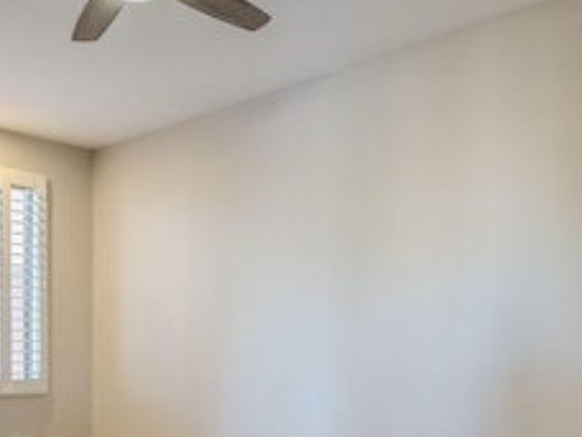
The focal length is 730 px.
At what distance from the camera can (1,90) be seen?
4368 millimetres

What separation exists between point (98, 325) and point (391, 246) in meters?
2.64

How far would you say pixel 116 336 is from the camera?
17.3 ft

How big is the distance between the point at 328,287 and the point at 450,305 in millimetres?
774

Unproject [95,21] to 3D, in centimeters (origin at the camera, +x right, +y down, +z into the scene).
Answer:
(-75, -72, 291)

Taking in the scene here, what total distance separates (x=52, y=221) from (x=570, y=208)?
11.7 feet

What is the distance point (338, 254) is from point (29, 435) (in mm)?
2613

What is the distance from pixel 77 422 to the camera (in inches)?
205

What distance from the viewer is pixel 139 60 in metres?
3.97

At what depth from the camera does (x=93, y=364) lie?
5.39 m

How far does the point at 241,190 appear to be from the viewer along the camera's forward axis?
15.1ft

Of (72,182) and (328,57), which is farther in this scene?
(72,182)

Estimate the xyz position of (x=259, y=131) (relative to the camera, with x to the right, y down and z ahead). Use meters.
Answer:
(-0.20, -0.49, 4.56)

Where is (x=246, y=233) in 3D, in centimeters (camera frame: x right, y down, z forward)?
(-28, 12, 452)

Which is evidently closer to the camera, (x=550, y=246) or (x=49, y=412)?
(x=550, y=246)

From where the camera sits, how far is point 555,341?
316 cm

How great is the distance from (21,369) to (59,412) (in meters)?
0.45

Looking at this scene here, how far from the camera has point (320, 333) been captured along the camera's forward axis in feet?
13.3

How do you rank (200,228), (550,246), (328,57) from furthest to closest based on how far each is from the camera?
(200,228), (328,57), (550,246)

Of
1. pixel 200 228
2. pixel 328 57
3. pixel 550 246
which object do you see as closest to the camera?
pixel 550 246

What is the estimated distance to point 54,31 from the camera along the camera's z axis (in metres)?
3.61

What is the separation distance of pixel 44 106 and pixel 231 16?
7.01 ft
